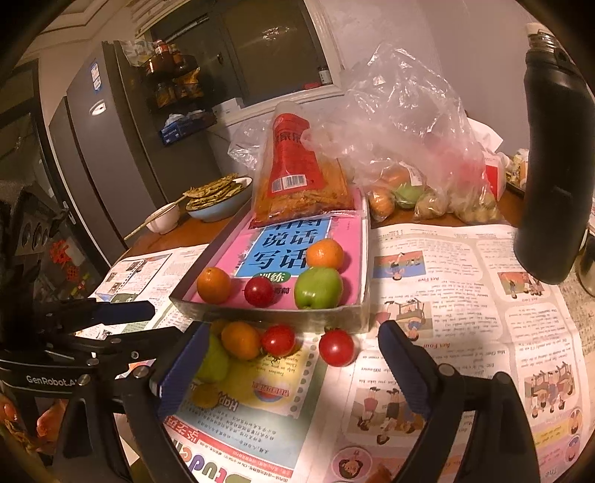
Calculate the distance from the green fruit seen at <319, 285> to the fridge seen at <121, 173>. A rough figure will do. Use a full sentence. The 3D distance between the green fruit seen at <319, 285> and the fridge seen at <121, 173> comes to 113 cm.
Hey, how wide's the green fruit seen at <319, 285>? A rough figure will do. Use a full sentence. The width of the green fruit seen at <319, 285> is 4 cm.
In terms of distance to the camera, which is greater: the fridge seen at <121, 173> or the tray seen at <352, 317>? Use a full sentence. Of the fridge seen at <121, 173> and the tray seen at <352, 317>, the more distant from the viewpoint is the fridge.
